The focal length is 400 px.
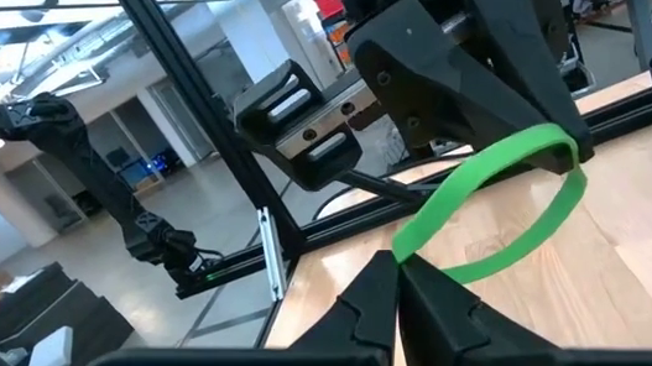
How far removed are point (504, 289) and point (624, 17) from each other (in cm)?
374.4

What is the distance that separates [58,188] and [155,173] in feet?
3.68

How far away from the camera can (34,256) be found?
4.92m

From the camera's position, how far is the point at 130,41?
5.14 m

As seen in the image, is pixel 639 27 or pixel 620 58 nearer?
pixel 639 27

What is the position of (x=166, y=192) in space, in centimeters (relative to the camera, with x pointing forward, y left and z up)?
(535.0, 206.3, -12.6)

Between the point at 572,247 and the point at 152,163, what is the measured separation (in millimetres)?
5698

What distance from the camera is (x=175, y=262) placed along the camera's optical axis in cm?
75.8

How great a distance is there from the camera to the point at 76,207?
5322mm

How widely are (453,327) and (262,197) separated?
60.0 cm

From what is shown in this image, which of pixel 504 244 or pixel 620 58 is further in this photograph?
pixel 620 58

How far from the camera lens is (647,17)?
190.8 centimetres

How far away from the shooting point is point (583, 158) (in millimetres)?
101

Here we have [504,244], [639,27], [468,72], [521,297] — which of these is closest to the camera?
[468,72]

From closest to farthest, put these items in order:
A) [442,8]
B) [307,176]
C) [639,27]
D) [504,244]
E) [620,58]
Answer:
[442,8], [307,176], [504,244], [639,27], [620,58]

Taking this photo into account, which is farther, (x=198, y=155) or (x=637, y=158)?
(x=198, y=155)

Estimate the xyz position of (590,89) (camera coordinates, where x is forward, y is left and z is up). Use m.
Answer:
(1.841, -1.274, 0.450)

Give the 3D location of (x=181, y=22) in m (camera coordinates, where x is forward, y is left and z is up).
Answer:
(5.049, 1.748, 1.943)

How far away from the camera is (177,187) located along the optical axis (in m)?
5.35

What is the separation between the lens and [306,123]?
173 millimetres

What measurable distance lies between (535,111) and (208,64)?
5.52 metres

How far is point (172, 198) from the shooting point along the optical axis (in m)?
5.31

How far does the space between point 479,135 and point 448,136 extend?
3.1 centimetres
